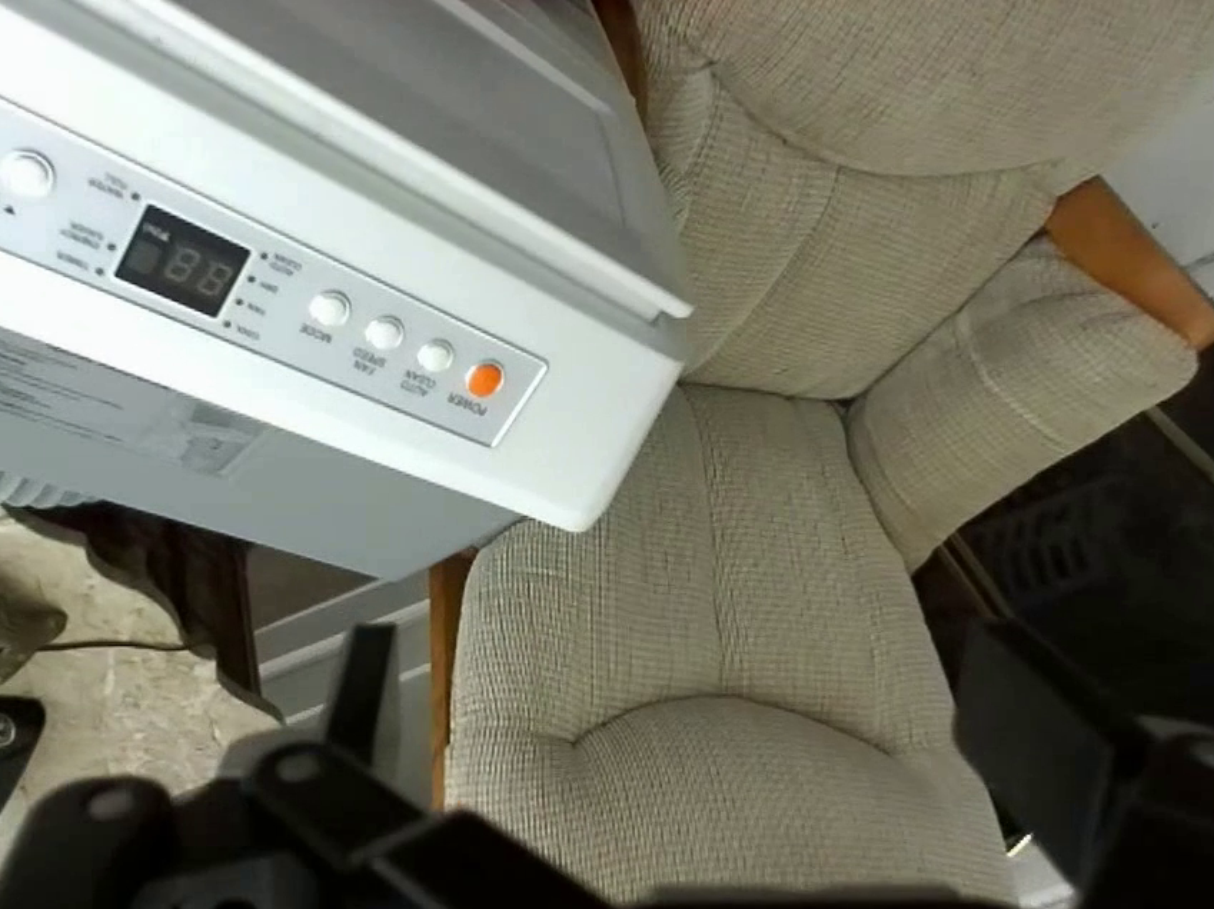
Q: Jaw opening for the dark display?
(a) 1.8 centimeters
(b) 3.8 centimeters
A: b
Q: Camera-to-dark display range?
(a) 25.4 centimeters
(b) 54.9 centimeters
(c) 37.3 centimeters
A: c
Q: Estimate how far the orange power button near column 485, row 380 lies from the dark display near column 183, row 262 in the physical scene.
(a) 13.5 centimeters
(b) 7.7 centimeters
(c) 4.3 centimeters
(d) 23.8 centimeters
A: a
